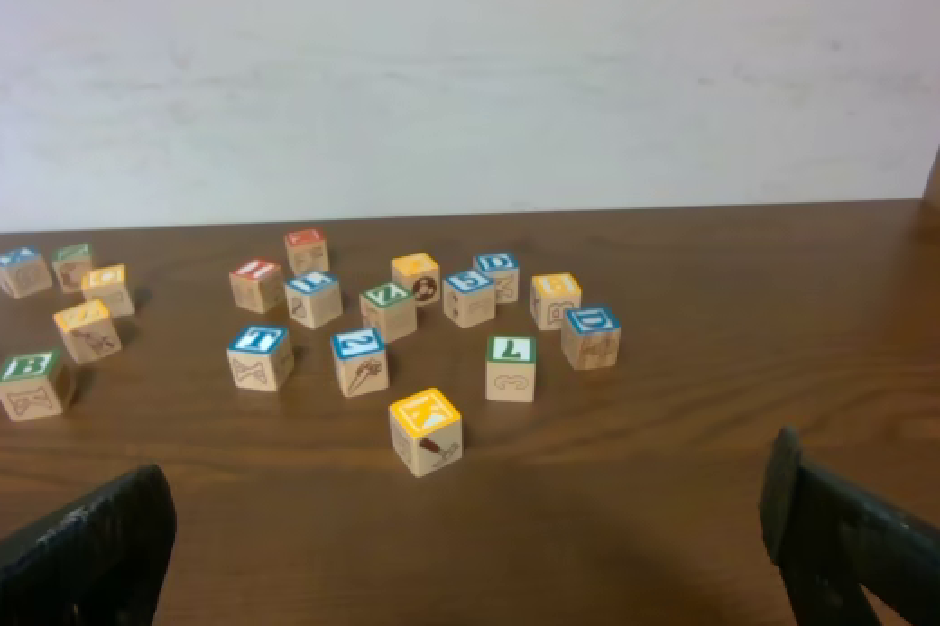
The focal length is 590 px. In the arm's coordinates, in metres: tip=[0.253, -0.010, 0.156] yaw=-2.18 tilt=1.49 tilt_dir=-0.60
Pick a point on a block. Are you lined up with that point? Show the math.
Block: at (424, 415)
Going straight down, the gripper lands: below the picture
Gap right in the picture: about -0.026 m
Gap up in the picture: about 0.175 m
Picture right, in the arm's axes = (cos(yaw), sin(yaw)) = (cos(-2.18), sin(-2.18)) = (-0.572, -0.820)
Picture up, in the arm's axes = (-sin(yaw), cos(yaw)) = (0.820, -0.572)
Move = gap right * picture right + gap up * picture up = -0.026 * (-0.572, -0.820) + 0.175 * (0.820, -0.572) = (0.158, -0.079) m
Target = tip + move = (0.253, -0.010) + (0.158, -0.079) = (0.411, -0.089) m
Distance to move = sqrt(0.158^2 + (-0.079)^2) = 0.177 m
Lined up (within 0.02 m)? 0.177 >= 0.02, so no
